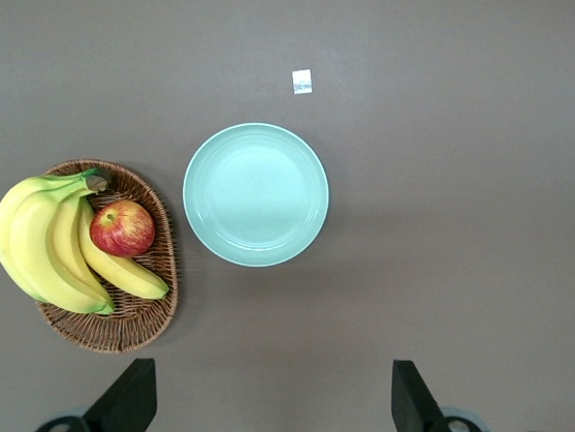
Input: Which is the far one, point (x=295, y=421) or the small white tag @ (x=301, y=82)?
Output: Point (x=295, y=421) is more distant.
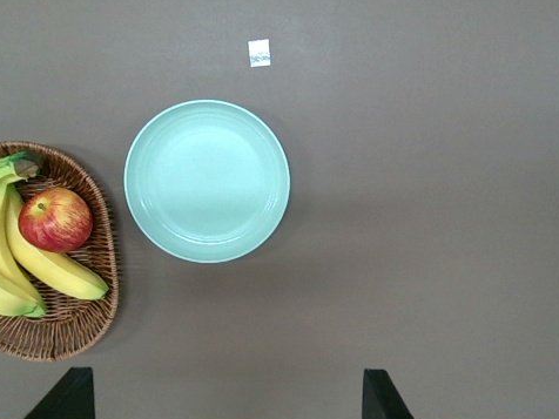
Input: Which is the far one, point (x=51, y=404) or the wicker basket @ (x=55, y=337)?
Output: The wicker basket @ (x=55, y=337) is more distant.
